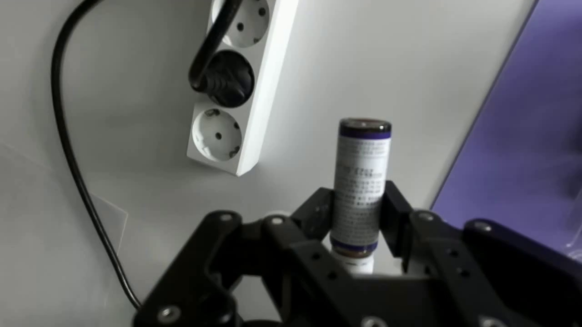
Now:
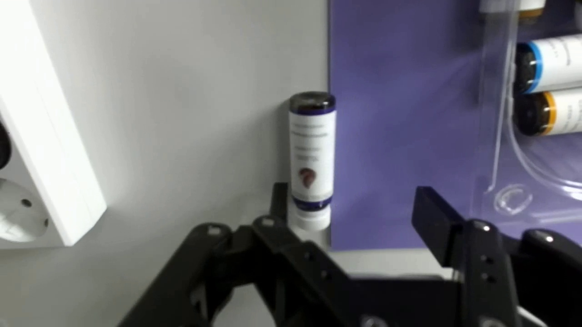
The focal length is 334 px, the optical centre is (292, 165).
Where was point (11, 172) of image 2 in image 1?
[237, 112]
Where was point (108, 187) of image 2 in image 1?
[267, 148]
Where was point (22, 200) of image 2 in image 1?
[217, 133]
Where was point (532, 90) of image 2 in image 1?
out of view
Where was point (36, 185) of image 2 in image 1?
[245, 126]
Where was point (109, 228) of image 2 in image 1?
[249, 177]
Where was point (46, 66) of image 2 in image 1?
[280, 55]
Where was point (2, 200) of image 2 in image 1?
[207, 128]
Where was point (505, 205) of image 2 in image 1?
hidden
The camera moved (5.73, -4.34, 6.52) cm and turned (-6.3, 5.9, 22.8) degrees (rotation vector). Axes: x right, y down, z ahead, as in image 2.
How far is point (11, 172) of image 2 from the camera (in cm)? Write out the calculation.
Match in image 1: (237, 112)
Lens distortion: small
Corrected for the turn = (237, 112) rotated by (6.3, -5.9, -22.8) degrees = (176, 107)
Disparity in x = 176 - 11 = 165 px
Pixels from centre = 176 - 292 = -116 px
Depth = (focal length × move right - pixels from centre × move ahead) / disparity = (334 × 5.73 - (-116) × 6.52) / 165 = (1913.82 - (-756.32)) / 165 = 2670.14 / 165 = 16.2 cm
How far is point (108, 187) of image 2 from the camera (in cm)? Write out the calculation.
Match in image 1: (267, 148)
Lens distortion: small
Corrected for the turn = (267, 148) rotated by (6.3, -5.9, -22.8) degrees = (220, 129)
Disparity in x = 220 - 108 = 112 px
Pixels from centre = 220 - 292 = -72 px
Depth = (focal length × move right - pixels from centre × move ahead) / disparity = (334 × 5.73 - (-72) × 6.52) / 112 = (1913.82 - (-469.44)) / 112 = 2383.26 / 112 = 21.3 cm
